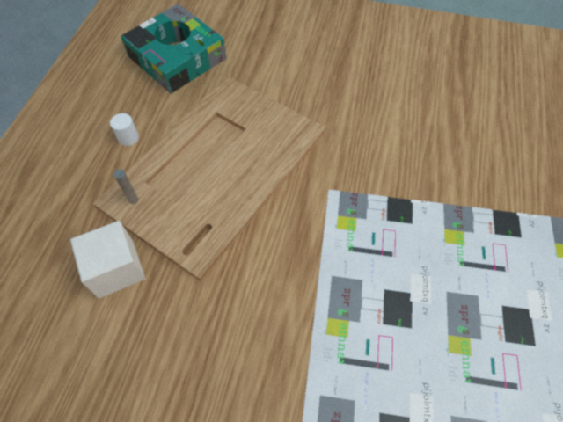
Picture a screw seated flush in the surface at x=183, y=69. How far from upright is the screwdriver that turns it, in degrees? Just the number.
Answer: 90
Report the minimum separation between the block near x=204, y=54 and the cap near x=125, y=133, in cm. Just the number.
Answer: 5.7
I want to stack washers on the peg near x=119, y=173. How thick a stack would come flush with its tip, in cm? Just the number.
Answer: 4.0
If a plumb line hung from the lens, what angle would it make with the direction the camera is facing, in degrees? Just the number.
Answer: 30
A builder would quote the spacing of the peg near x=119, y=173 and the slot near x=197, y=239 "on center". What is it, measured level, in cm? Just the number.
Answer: 7.1
